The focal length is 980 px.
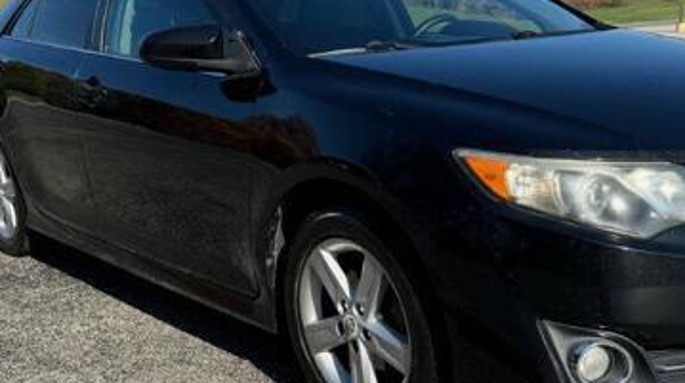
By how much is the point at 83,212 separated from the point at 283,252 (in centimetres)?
146

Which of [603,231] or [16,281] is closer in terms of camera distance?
[603,231]

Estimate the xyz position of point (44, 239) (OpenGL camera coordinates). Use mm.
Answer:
(-1556, -251, -5320)

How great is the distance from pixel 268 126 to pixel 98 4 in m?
1.56

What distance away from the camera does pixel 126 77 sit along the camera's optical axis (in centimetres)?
389

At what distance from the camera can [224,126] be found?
3.34 m

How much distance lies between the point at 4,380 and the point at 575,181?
2.35 m

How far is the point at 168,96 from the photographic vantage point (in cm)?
361

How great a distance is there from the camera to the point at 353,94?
294 centimetres

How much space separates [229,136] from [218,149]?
85 millimetres

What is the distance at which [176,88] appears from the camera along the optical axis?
11.8ft

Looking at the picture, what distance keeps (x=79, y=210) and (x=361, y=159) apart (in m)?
1.98

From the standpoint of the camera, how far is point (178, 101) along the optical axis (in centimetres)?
357

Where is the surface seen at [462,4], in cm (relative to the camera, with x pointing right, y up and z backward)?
(49, 76, -400)

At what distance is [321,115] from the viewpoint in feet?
9.79

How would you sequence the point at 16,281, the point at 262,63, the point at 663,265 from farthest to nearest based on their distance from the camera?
the point at 16,281, the point at 262,63, the point at 663,265

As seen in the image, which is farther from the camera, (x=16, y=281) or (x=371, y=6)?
(x=16, y=281)

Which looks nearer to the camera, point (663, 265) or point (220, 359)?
point (663, 265)

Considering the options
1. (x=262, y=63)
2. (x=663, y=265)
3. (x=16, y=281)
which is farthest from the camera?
(x=16, y=281)

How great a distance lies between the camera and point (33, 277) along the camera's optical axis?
5.03 metres

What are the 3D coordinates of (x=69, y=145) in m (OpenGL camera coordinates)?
(-1.16, 0.20, -4.34)

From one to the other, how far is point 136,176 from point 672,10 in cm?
5212

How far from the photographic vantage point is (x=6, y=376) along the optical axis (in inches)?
148
